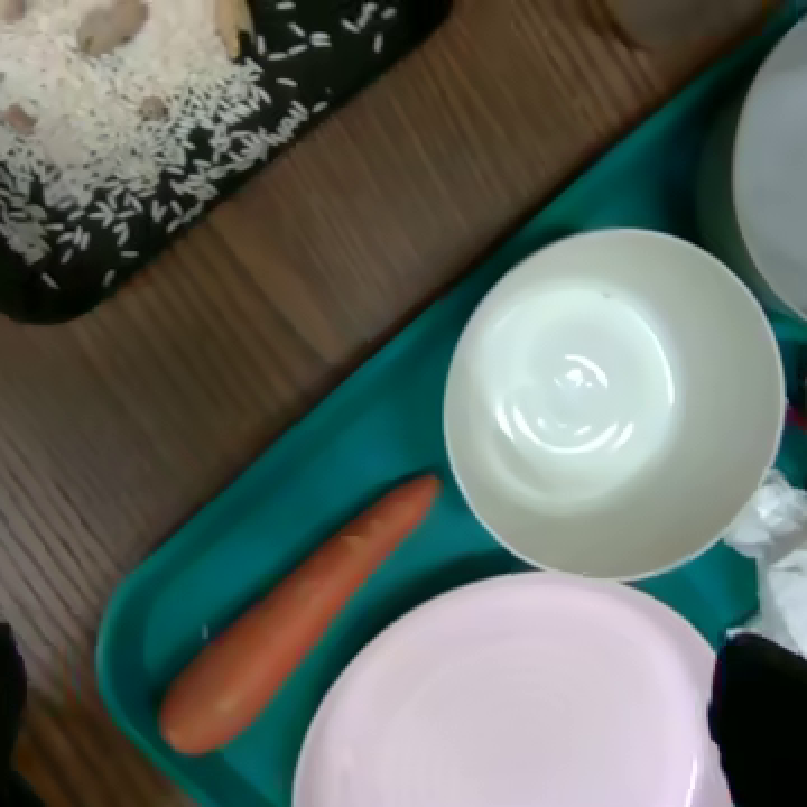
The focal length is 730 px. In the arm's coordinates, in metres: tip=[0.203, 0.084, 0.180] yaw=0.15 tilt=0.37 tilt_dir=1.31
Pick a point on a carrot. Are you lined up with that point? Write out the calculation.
Carrot: pixel (229, 680)
Spot straight below the gripper: (292, 442)
Error right in the image: about -0.023 m
Error up in the image: about -0.084 m
Image right, in the arm's axes = (cos(yaw), sin(yaw)) = (cos(0.15), sin(0.15)) = (0.989, 0.149)
Image up, in the arm's axes = (-sin(yaw), cos(yaw)) = (-0.149, 0.989)
Move = error right * image right + error up * image up = -0.023 * (0.989, 0.149) + (-0.084) * (-0.149, 0.989) = (-0.010, -0.087) m
Goal = tip + move = (0.203, 0.084) + (-0.010, -0.087) = (0.193, -0.003) m
Length of the move = sqrt((-0.010)^2 + (-0.087)^2) = 0.088 m
Lined up (within 0.02 m)? 0.088 >= 0.02, so no
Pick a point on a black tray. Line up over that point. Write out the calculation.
Black tray: pixel (45, 292)
Spot straight below the gripper: (292, 442)
Error right in the image: about -0.087 m
Error up in the image: about 0.053 m
Image right, in the arm's axes = (cos(yaw), sin(yaw)) = (cos(0.15), sin(0.15)) = (0.989, 0.149)
Image up, in the arm's axes = (-sin(yaw), cos(yaw)) = (-0.149, 0.989)
Move = error right * image right + error up * image up = -0.087 * (0.989, 0.149) + 0.053 * (-0.149, 0.989) = (-0.094, 0.039) m
Goal = tip + move = (0.203, 0.084) + (-0.094, 0.039) = (0.109, 0.123) m
Length of the move = sqrt((-0.094)^2 + 0.039^2) = 0.102 m
Lined up before the move (within 0.02 m)? 0.102 >= 0.02, so no
